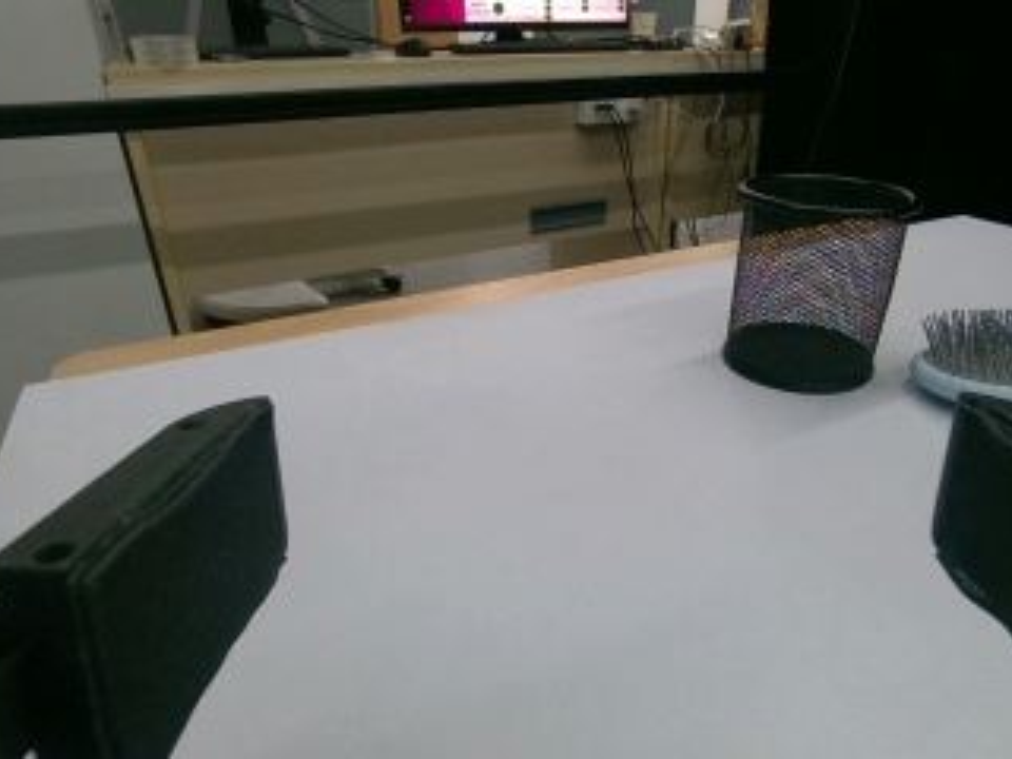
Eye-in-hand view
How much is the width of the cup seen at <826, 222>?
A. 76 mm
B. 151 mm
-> A
